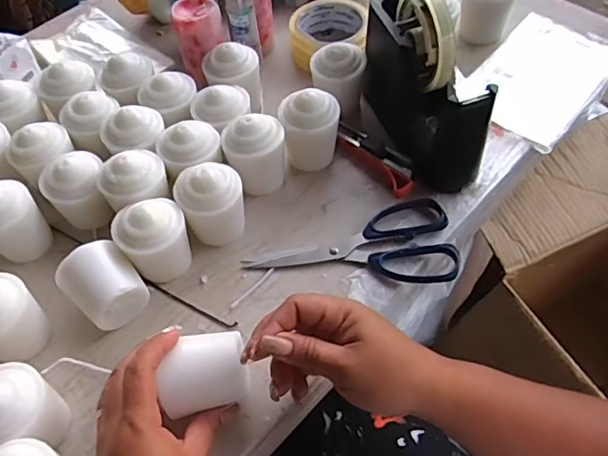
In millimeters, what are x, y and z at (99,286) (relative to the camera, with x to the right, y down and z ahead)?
(-159, 46, 393)

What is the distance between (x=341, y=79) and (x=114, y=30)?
0.324 meters

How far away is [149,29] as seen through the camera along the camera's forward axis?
667mm

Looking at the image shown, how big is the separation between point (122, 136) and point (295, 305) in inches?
9.84

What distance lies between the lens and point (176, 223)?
0.420m

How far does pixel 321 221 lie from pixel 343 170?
0.068 metres

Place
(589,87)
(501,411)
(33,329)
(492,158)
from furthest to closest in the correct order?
(589,87) → (492,158) → (33,329) → (501,411)

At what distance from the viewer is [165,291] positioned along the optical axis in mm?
442

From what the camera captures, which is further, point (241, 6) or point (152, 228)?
point (241, 6)

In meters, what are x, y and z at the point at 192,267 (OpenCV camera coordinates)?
(-0.100, 0.036, 0.456)

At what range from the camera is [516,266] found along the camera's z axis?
565 millimetres

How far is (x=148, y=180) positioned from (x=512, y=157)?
1.148 ft

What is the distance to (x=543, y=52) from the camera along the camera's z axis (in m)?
0.631

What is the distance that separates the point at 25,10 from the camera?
1328 millimetres

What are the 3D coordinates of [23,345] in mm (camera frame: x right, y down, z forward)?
(-217, 91, 388)

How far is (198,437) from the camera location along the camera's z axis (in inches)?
13.06

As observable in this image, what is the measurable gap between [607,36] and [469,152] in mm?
291

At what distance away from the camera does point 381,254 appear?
0.445m

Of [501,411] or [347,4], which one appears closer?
[501,411]

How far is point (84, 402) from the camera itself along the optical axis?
0.390 meters

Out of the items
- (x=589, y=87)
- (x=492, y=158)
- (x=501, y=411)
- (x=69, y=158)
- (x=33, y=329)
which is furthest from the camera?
(x=589, y=87)

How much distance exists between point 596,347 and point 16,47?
809mm

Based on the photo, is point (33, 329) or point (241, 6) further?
point (241, 6)
